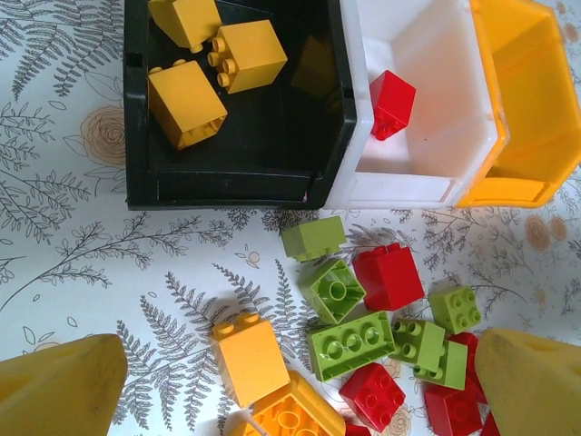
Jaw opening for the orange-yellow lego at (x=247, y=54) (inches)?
2.0 in

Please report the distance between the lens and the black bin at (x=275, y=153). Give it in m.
0.261 m

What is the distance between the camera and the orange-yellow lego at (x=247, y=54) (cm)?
23.2 cm

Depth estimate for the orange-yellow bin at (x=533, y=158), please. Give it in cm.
33.8 cm

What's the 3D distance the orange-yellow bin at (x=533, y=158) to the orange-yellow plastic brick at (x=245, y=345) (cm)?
32.1 cm

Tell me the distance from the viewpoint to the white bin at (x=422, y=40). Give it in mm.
302 mm

